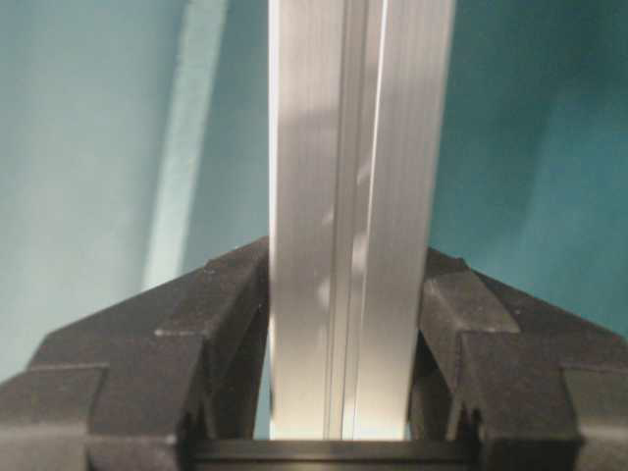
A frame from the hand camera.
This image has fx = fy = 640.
> Which is at a greater distance from the camera, the spot at pixel (240, 207) or the rail @ (358, 196)?
The spot at pixel (240, 207)
> Which is at a greater distance from the camera, the spot at pixel (386, 434) or the spot at pixel (549, 218)?
The spot at pixel (549, 218)
> Which is at a greater distance from the camera, the spot at pixel (561, 160) or the spot at pixel (537, 359)?
The spot at pixel (561, 160)
> Give the depth of the spot at pixel (359, 164) relative to the camera.
11.0 centimeters
> If I drew a straight line from the rail @ (358, 196) to the spot at pixel (359, 164), how long would it be?
0.6 centimeters
> Let me know the depth of the spot at pixel (349, 375).
12.5 centimeters
